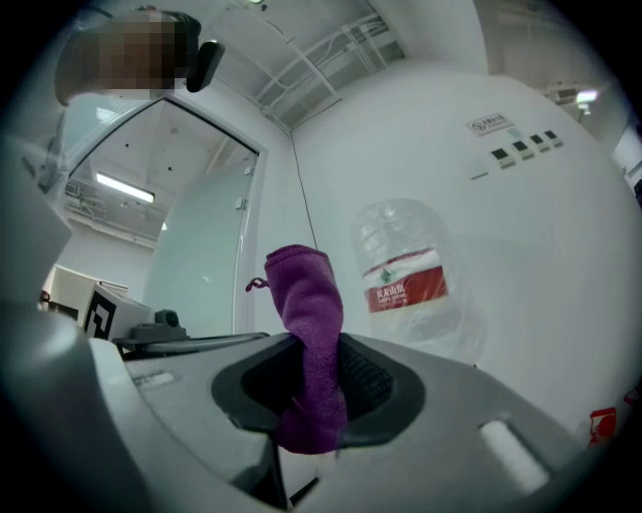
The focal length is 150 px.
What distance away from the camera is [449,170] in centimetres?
45.5

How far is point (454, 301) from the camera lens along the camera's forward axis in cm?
20.1

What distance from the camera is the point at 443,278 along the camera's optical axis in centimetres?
22.6

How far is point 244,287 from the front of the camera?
0.627 meters

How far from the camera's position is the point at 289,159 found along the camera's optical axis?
4.222 feet

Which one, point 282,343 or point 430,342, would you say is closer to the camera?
point 282,343

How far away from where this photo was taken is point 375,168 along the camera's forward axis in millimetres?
681

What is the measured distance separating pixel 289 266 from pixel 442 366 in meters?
0.102

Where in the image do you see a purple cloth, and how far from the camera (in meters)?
(308, 340), 0.090 meters

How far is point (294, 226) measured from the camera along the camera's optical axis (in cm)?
92.1

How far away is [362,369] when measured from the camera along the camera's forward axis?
66mm

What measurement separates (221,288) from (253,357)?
0.715 metres

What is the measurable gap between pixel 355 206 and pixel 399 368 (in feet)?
2.348

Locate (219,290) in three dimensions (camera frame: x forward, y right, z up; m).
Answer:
(0.617, -0.479, -0.157)

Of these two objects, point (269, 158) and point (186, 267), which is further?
point (269, 158)

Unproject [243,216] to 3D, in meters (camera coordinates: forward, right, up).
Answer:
(0.778, -0.442, 0.223)

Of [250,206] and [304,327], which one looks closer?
[304,327]

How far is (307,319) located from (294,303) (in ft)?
0.046
